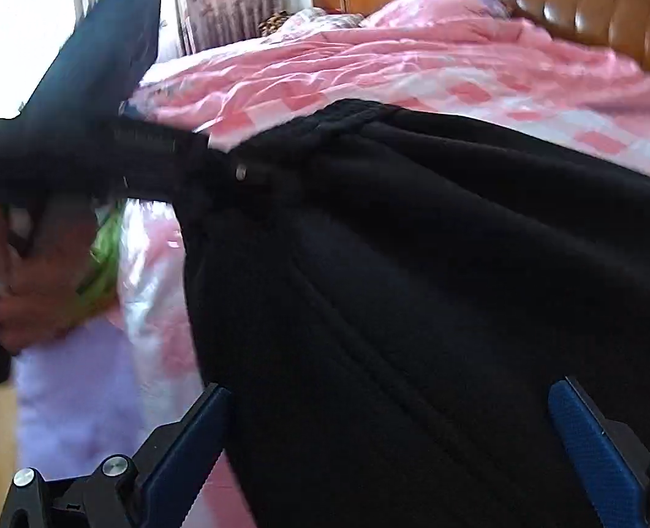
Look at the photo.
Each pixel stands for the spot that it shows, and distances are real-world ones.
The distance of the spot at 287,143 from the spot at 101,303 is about 334 mm.
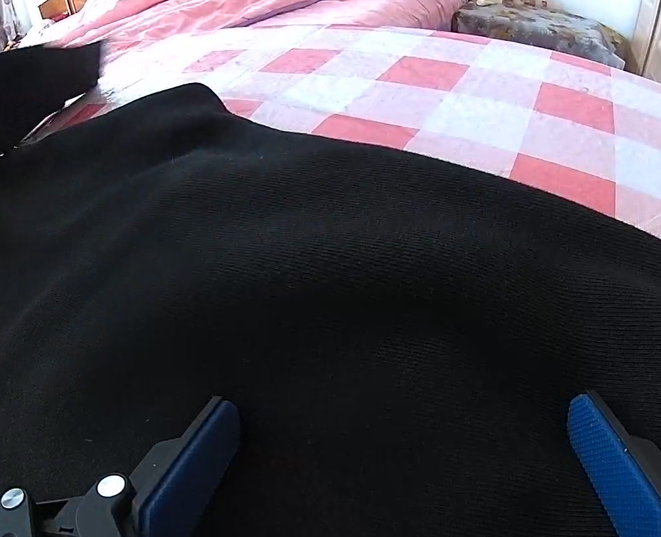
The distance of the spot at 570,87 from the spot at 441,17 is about 959 mm.
